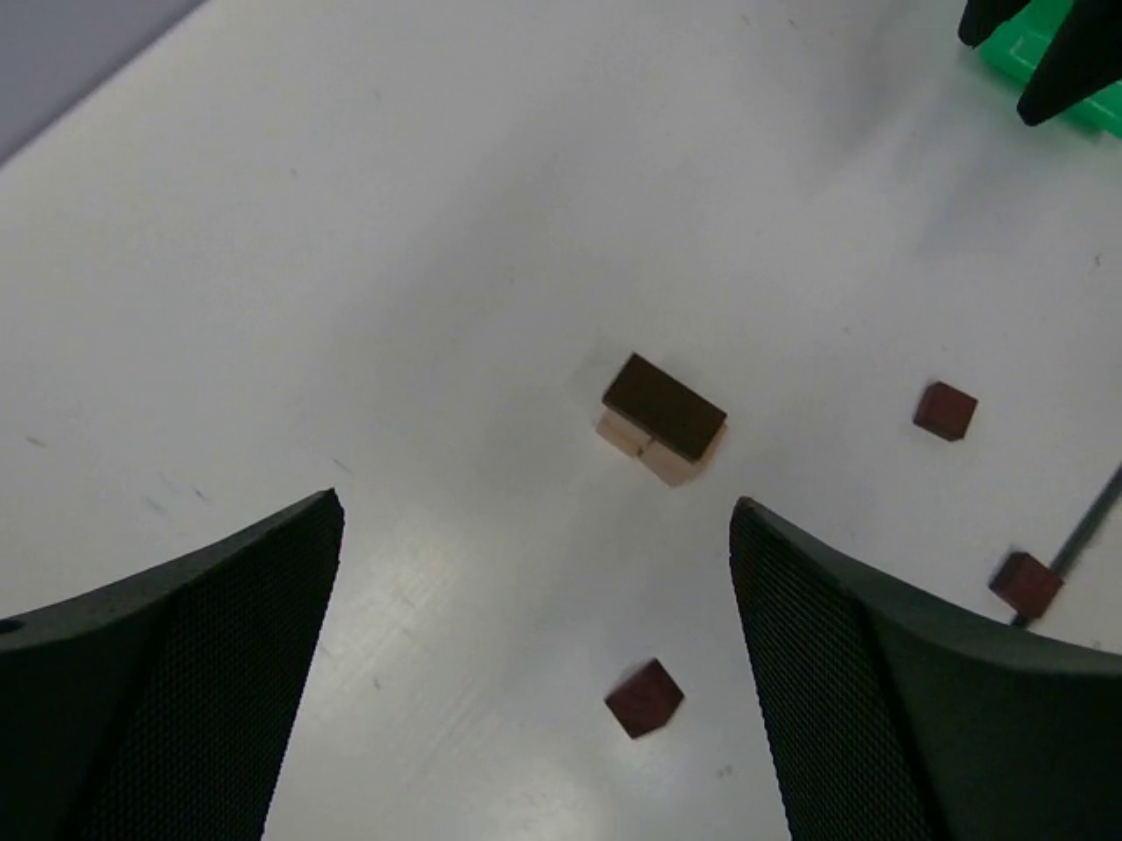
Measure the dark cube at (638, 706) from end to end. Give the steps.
Actual size ≈ 4.0 cm
Edges: (619, 722), (673, 680)
Apparent size = sqrt((673 - 619)^2 + (722 - 680)^2) = 68 px
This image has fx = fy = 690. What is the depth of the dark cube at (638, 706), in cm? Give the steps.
Distance from the camera = focal length * actual size / apparent size = 690 * 4.0 / 68 = 40.6 cm
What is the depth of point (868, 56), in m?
0.507
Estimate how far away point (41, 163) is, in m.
0.466
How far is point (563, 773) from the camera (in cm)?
40.2
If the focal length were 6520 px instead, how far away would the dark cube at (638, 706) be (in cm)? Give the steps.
Distance from the camera = focal length * actual size / apparent size = 6520 * 4.0 / 68 = 383.5 cm
